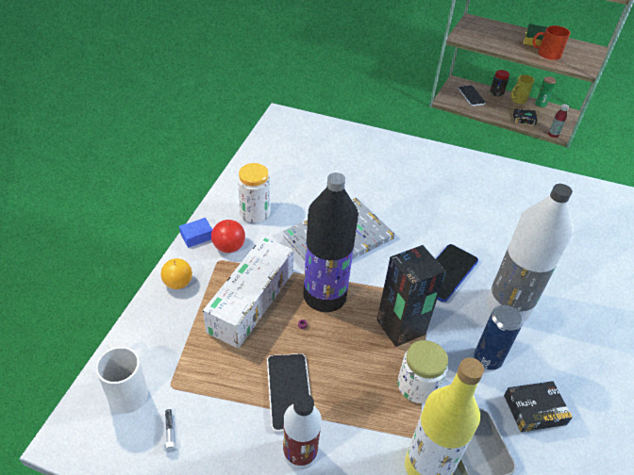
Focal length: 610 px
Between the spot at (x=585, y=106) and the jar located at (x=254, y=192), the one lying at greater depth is the spot at (x=585, y=106).
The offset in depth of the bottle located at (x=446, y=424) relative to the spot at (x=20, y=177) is -1.559 meters.
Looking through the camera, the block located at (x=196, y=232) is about 1.299 meters away.
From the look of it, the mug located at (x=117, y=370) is 1.048 meters from the camera.
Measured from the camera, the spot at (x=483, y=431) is 1.051 meters away.
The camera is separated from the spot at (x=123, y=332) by 1.146 meters.
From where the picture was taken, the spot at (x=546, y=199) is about 1.041 meters away.
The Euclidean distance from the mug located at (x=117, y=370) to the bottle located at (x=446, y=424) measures 0.566 meters.
